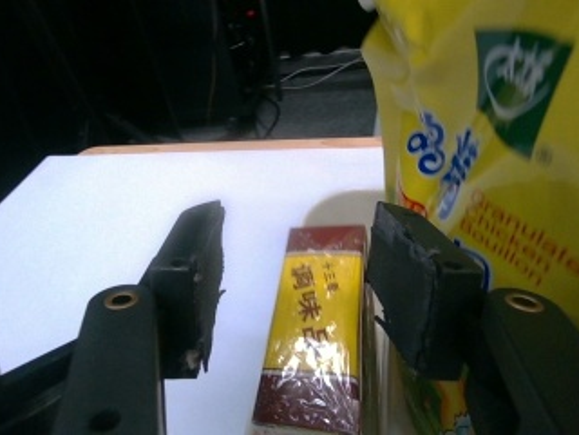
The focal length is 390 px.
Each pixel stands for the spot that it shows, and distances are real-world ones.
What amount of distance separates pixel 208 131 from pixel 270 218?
1319 millimetres

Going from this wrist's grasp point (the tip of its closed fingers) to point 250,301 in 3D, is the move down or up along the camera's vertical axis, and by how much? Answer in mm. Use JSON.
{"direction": "down", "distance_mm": 48}

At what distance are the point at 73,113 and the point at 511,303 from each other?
1.49 meters

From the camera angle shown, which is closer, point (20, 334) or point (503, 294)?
point (503, 294)

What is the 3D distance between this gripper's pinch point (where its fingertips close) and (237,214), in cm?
21.0

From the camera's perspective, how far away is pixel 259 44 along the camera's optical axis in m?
1.59

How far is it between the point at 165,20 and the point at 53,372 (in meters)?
1.41

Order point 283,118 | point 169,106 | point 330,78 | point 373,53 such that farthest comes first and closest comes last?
point 330,78 > point 283,118 > point 169,106 > point 373,53

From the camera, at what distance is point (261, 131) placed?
64.06 inches

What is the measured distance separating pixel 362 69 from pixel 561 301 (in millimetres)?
1975

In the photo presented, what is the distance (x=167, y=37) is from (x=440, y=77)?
54.75 inches

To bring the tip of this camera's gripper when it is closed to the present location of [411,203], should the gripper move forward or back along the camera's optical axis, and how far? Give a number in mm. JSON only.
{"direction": "forward", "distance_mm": 21}

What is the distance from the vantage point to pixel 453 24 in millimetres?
90

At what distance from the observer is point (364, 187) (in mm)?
322

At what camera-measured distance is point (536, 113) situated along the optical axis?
0.235 feet

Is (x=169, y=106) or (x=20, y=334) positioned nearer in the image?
(x=20, y=334)

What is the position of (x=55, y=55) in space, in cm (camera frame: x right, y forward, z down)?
(-71.0, 113.1, -49.2)

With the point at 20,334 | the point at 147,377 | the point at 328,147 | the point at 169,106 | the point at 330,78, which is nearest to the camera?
the point at 147,377

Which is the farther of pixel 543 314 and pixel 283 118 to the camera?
pixel 283 118

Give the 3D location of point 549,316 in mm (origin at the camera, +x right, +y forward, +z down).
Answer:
(40, 64, 15)

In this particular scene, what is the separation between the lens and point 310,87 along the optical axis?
72.58 inches

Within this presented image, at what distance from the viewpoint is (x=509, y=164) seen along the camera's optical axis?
0.08 m

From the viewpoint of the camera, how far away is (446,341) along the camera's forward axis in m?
0.08

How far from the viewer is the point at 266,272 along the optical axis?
271 millimetres

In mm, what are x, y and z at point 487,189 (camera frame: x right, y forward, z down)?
(43, 90, -6)

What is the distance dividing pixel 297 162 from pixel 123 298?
30.0cm

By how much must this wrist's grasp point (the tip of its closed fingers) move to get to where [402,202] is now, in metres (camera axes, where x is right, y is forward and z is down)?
(0.037, 0.018, -0.011)
